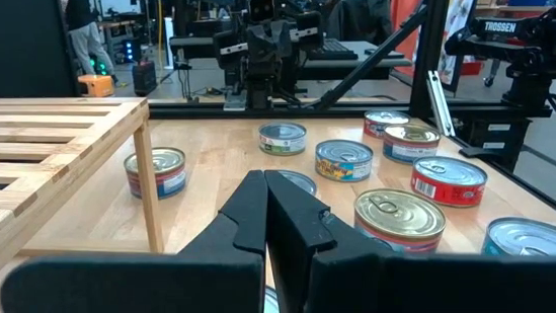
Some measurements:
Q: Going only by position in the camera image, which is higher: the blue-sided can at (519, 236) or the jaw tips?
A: The jaw tips.
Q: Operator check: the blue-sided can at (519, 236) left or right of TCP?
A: Right.
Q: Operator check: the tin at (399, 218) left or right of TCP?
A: Right.
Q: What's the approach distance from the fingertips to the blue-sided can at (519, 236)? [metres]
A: 0.163 metres.
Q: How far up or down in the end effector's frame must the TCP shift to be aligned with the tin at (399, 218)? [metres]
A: 0.134 metres down.
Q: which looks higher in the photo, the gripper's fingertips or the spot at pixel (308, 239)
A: The gripper's fingertips.
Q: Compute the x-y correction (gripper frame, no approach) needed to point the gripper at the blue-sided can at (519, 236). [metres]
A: 0.262 metres to the right; 0.143 metres down.
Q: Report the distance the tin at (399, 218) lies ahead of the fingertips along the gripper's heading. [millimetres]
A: 180 millimetres.
